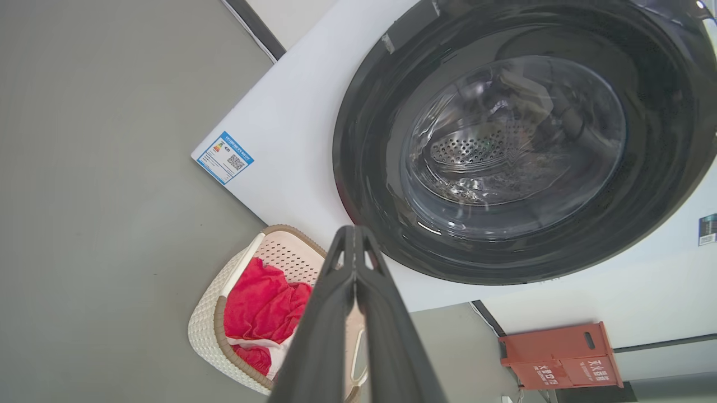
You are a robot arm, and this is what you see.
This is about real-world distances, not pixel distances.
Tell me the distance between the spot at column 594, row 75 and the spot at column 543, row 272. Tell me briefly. It comes to 12.5 inches.
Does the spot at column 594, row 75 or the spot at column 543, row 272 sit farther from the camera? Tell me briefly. That's the spot at column 543, row 272.
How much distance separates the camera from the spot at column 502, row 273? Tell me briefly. It's roughly 19.3 inches from the lens.
